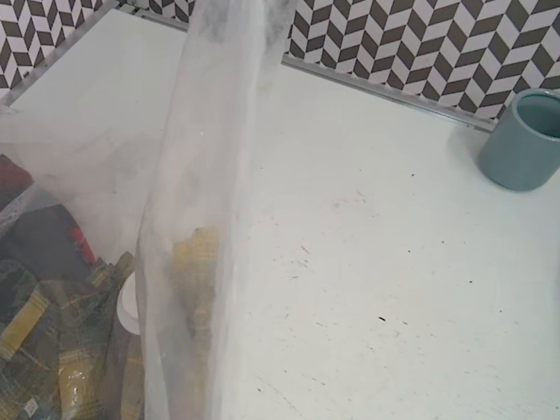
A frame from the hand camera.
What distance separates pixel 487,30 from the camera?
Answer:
About 24.4 in.
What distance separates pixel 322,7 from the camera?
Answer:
About 25.9 in.
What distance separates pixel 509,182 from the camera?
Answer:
About 22.3 in.
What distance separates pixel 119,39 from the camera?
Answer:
About 25.2 in.
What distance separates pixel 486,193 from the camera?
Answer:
About 22.3 in.
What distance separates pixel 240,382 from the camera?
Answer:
About 15.5 in.
